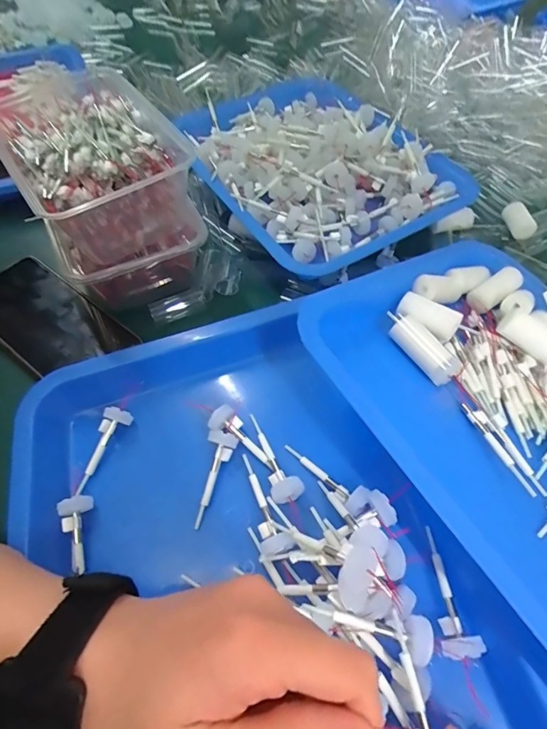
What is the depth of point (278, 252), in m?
0.393
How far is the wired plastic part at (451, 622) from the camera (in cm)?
21.9
